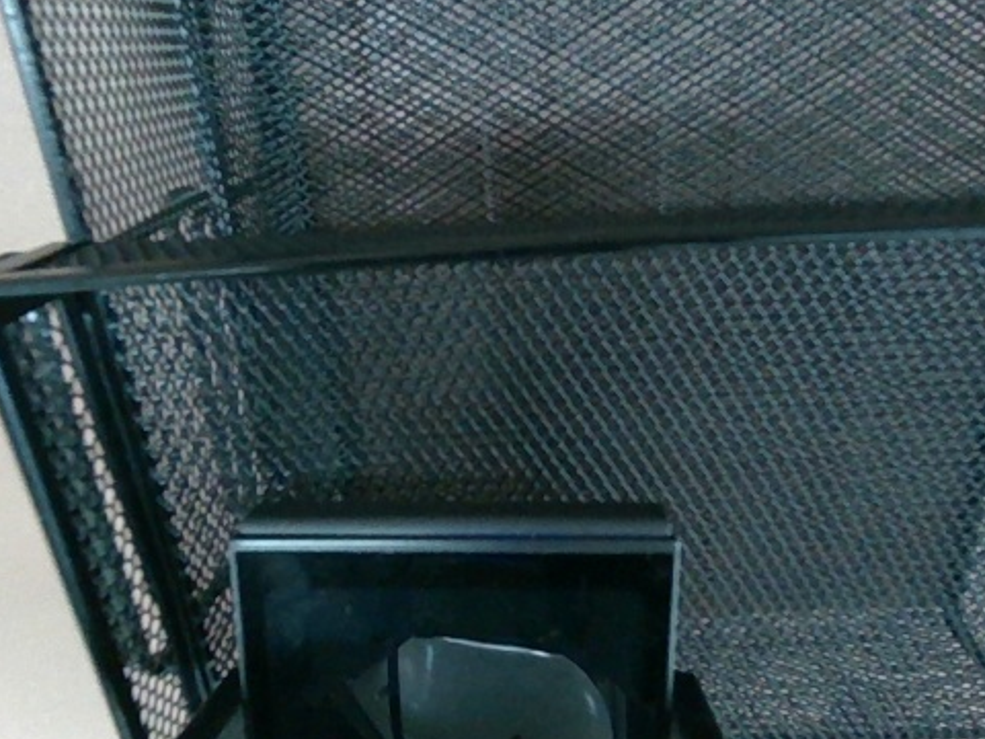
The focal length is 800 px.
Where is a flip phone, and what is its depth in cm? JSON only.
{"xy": [454, 686], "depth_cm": 14.3}
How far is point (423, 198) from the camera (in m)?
0.253
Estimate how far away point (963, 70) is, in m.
0.238
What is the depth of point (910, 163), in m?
0.249
